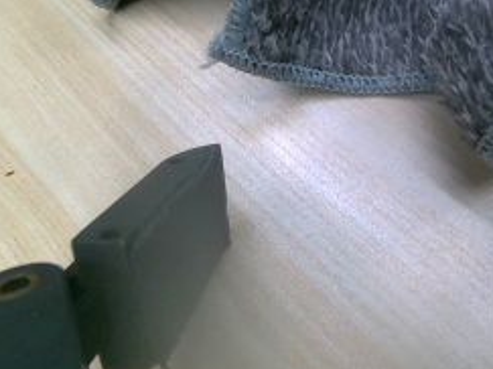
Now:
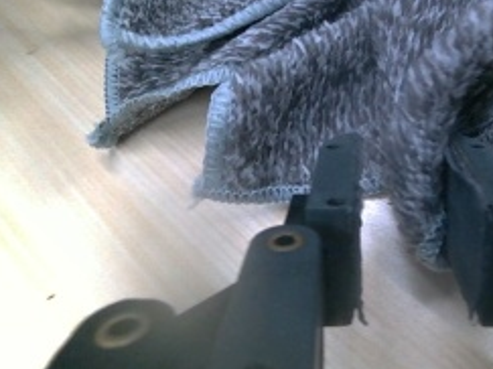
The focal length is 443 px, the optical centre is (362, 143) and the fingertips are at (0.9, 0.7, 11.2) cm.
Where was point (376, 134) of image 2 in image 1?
[405, 35]
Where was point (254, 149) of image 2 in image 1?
[282, 16]
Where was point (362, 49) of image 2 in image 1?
out of view
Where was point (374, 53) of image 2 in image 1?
out of view
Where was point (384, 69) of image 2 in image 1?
out of view
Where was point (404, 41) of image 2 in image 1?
out of view
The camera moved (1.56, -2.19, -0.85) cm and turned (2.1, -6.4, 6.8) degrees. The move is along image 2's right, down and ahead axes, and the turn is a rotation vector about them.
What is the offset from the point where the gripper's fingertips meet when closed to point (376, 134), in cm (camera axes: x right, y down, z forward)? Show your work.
Match in image 1: (405, 35)
Lens distortion: small
Corrected for the turn = (405, 35) rotated by (-2.1, 6.4, -6.8) degrees = (443, 43)
Shift in y = 43 − 134 = -91 px
Pixels from centre = 43 − 143 = -100 px
Depth = (focal length × move down − pixels from centre × move ahead) / shift = (443 × (-2.19) − (-100) × (-0.85)) / (-91) = (-970.17 − 85) / (-91) = -1055.17 / (-91) = 11.6 cm
Right of the camera = (x − centre x) × depth / focal length = (376 − 362) × 11.6 / 443 = 0.4 cm
Down from the camera = (y − centre y) × depth / focal length = (134 − 143) × 11.6 / 443 = -0.2 cm
From the fingertips = (right, down, depth) − fingertips = (0.4, -0.2, 11.6) − (0.9, 0.7, 11.2) = (-0.5, -0.9, 0.4) cm
If I closed now, would that point be between the fingertips? maybe
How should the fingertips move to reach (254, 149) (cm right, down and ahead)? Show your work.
Match in image 1: (282, 16)
Lens distortion: small
Corrected for the turn = (282, 16) rotated by (-2.1, 6.4, -6.8) degrees = (320, 42)
Shift in y = 42 − 149 = -107 px
Pixels from centre = 42 − 143 = -101 px
Depth = (focal length × move down − pixels from centre × move ahead) / shift = (443 × (-2.19) − (-101) × (-0.85)) / (-107) = (-970.17 − 85.85) / (-107) = -1056.02 / (-107) = 9.9 cm
Right of the camera = (x − centre x) × depth / focal length = (254 − 362) × 9.9 / 443 = -2.4 cm
Down from the camera = (y − centre y) × depth / focal length = (149 − 143) × 9.9 / 443 = 0.1 cm
From the fingertips = (right, down, depth) − fingertips = (-2.4, 0.1, 9.9) − (0.9, 0.7, 11.2) = (-3.3, -0.6, -1.3) cm
If I closed now, would that point be between the fingertips? maybe
